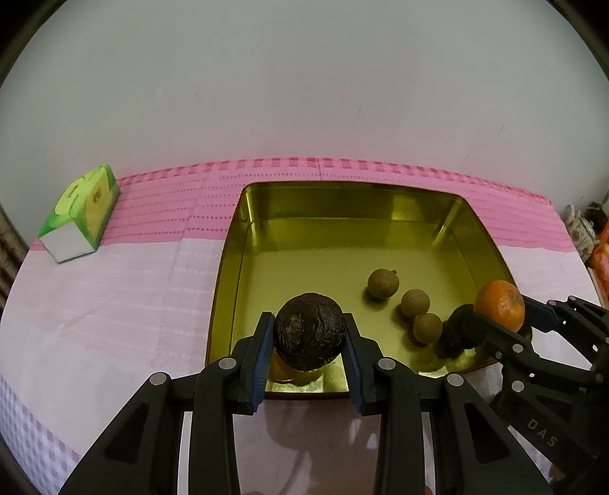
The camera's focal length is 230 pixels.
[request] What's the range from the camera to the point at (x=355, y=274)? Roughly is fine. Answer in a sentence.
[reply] The depth of the point at (x=355, y=274) is 20 centimetres.
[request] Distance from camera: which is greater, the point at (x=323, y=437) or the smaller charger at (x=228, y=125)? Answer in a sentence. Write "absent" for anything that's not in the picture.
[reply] absent
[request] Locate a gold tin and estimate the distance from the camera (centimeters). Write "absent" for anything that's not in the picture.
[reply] (x=343, y=197), 22 centimetres
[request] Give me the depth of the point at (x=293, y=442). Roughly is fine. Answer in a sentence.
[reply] In this image, the depth of the point at (x=293, y=442) is roughly 12 centimetres.
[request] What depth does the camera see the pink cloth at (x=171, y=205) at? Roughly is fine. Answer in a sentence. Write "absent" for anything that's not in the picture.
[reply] From where the picture was taken, the pink cloth at (x=171, y=205) is about 26 centimetres away.
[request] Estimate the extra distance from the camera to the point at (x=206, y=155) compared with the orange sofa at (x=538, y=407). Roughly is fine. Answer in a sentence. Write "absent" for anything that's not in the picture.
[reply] absent
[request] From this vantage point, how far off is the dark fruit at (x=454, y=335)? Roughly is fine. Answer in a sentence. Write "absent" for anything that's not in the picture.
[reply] The estimated depth of the dark fruit at (x=454, y=335) from the camera is 15 centimetres.
